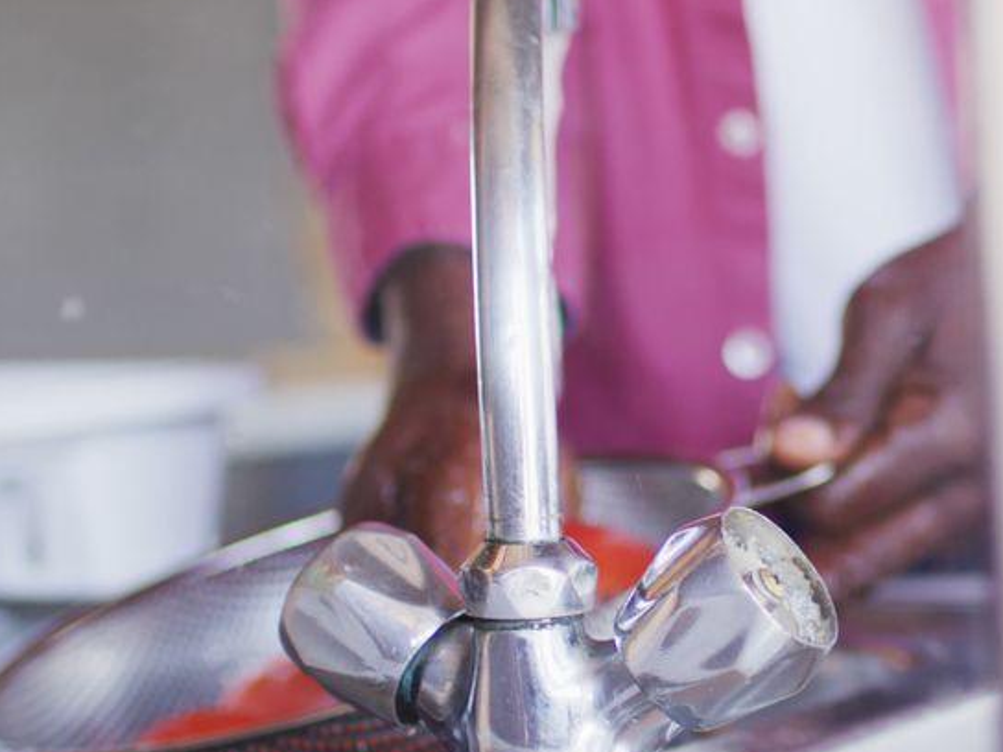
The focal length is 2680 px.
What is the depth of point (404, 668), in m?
0.714
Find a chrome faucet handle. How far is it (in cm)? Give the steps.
Pixel: (725, 622)
Edges: (649, 699), (799, 548)
Size in the image = √((799 - 649)² + (699 - 548)²) = 213 px
Actual size ≈ 5.3 cm
Depth = focal length · actual size / size in the image = 2680 · 5.3 / 213 = 66.7 cm
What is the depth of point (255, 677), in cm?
90.8
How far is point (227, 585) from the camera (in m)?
0.909
